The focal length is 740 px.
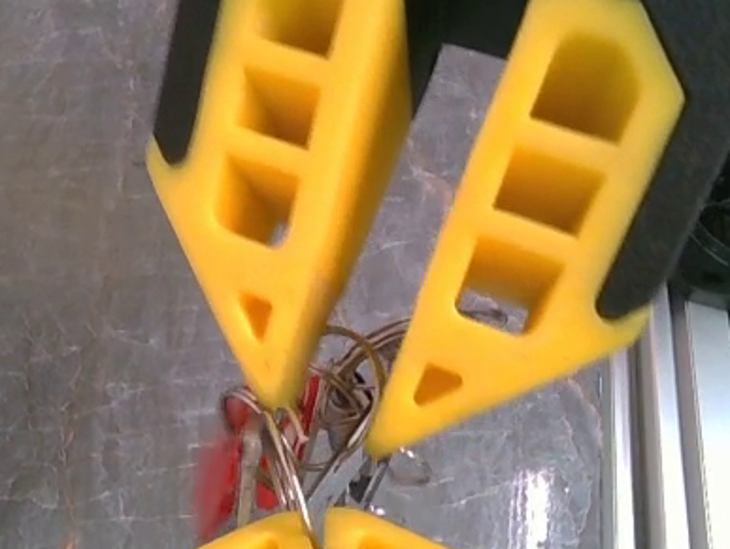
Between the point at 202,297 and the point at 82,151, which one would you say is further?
the point at 82,151

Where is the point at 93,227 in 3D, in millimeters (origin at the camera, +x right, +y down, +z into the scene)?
(-122, -21, 325)

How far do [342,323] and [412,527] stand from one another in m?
0.09

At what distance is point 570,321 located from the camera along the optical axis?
0.09 meters

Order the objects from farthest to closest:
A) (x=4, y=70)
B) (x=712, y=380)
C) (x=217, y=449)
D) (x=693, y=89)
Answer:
(x=4, y=70)
(x=712, y=380)
(x=217, y=449)
(x=693, y=89)

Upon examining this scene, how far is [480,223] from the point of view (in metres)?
0.09

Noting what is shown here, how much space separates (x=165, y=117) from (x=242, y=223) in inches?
0.68

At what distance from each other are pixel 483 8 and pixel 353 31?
50 mm

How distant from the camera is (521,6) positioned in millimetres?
126

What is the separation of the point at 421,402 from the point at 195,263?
3.4 cm

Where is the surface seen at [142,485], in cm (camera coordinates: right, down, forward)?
(-8.2, 7.7, 26.6)

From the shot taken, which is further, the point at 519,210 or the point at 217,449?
the point at 217,449

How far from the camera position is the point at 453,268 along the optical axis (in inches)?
3.53

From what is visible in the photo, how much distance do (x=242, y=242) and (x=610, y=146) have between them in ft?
0.15

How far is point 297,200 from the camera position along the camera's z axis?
9.2 centimetres

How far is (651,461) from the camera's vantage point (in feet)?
1.04

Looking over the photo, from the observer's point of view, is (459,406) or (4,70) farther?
(4,70)

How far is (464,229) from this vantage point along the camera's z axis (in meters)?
0.09

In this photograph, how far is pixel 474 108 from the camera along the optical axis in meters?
0.42

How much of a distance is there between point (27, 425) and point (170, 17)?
253 mm

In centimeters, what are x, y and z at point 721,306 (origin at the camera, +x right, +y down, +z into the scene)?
(17.1, 1.5, 37.0)

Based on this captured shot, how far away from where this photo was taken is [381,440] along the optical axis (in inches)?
3.78

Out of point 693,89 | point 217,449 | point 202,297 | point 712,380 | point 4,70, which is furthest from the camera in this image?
point 4,70
